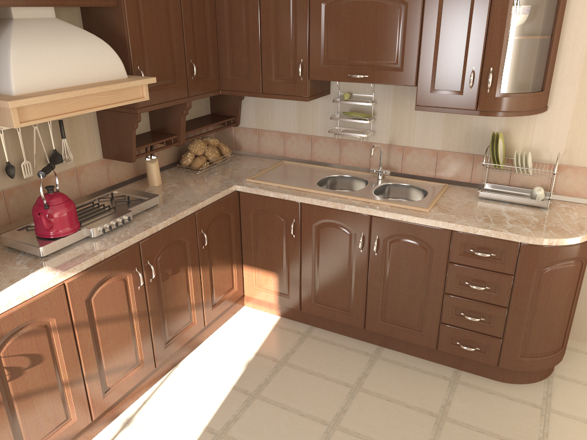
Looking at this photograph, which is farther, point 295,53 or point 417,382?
point 295,53

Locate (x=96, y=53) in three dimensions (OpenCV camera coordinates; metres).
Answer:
(-0.86, -0.73, 2.22)

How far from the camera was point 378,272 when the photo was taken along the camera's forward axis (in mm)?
2697

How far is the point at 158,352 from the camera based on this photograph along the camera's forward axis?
2.56 m

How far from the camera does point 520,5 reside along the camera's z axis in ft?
7.42

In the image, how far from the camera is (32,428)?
77.2 inches

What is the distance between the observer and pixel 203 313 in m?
2.87

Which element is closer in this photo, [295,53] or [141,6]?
[141,6]

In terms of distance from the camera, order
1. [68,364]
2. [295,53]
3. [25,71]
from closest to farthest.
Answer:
[25,71]
[68,364]
[295,53]

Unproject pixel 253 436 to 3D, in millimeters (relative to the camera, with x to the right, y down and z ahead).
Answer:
(-179, 975, 2284)

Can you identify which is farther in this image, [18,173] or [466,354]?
[466,354]

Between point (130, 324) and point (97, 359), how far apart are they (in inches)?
8.4

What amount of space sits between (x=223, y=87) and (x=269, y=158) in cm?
58

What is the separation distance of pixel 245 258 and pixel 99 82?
1.33 m

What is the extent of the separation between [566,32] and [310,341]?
6.78ft

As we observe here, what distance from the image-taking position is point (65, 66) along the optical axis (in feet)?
6.82

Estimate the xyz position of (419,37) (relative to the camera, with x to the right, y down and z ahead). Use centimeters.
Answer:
(61, -89, 247)

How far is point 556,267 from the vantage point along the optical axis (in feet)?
7.57

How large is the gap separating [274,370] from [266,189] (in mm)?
985

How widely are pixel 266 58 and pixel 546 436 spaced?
7.79 ft

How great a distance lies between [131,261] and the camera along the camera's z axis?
7.46 feet

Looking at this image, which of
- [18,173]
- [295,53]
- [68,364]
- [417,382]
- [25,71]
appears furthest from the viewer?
[295,53]

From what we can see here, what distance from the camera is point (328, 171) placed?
3.17 meters
